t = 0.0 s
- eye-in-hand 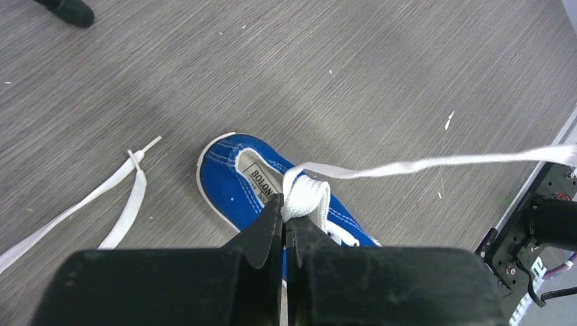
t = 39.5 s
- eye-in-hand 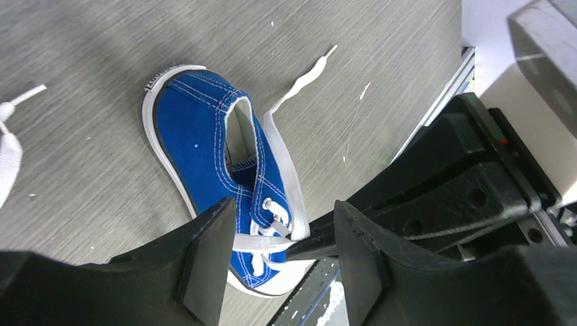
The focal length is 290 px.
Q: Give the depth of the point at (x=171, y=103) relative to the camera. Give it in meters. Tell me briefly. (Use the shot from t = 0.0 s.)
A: Around 0.237 m.
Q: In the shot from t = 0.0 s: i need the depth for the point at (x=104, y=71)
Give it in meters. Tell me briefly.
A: Approximately 0.219 m.
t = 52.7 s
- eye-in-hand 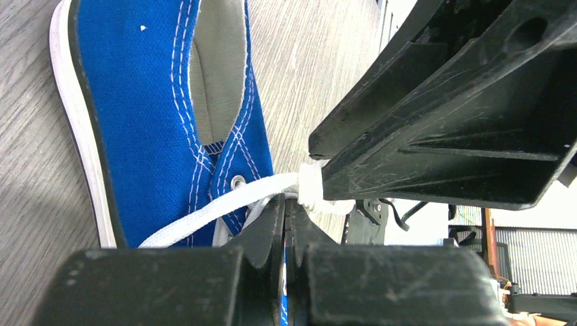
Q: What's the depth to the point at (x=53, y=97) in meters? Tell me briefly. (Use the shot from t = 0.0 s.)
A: 0.208 m, roughly.
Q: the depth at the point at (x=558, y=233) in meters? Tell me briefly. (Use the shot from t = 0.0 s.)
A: 0.356 m or so.
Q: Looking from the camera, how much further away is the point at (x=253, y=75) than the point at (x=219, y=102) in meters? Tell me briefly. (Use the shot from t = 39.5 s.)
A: It's 0.099 m farther away.
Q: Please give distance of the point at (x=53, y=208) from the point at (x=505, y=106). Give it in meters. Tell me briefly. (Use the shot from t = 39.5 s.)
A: The distance is about 0.255 m.
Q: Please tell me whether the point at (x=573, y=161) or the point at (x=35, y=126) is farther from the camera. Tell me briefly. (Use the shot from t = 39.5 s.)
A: It would be the point at (x=35, y=126).
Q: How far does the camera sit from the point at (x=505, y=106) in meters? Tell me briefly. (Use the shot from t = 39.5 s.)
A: It's about 0.132 m away.
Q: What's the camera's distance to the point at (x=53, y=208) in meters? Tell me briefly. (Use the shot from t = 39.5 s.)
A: That's 0.181 m.
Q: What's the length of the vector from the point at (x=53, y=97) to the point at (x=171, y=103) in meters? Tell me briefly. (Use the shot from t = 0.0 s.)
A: 0.079 m or so.
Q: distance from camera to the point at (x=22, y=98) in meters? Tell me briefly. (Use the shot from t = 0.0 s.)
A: I'd estimate 0.202 m.
